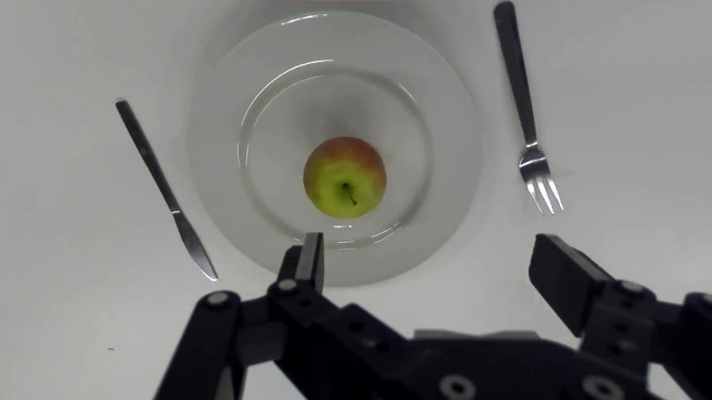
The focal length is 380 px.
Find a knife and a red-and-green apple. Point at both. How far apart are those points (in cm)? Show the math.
Knife: at (162, 185), depth ~ 37.3 cm
Red-and-green apple: at (345, 177), depth ~ 28.6 cm
Difference across the image ~ 18.1 cm
Depth difference = 37.3 - 28.6 = 8.7 cm
Straight-line distance = sqrt(difference across the image**2 + depth difference**2) = sqrt(18.1**2 + 8.7**2) = 20.1 cm
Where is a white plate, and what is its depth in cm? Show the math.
Location: (451, 120)
Edges: (188, 133), (481, 162)
Size in the image = sqrt((481 - 188)**2 + (162 - 133)**2) = 294 px
True size ~ 25.3 cm
Depth = focal length * true size / size in the image = 380 * 25.3 / 294 = 32.7 cm
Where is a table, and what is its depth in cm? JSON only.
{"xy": [73, 250], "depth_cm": 41.0}
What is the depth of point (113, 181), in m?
0.373
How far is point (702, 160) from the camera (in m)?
0.344
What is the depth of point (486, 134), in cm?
34.1
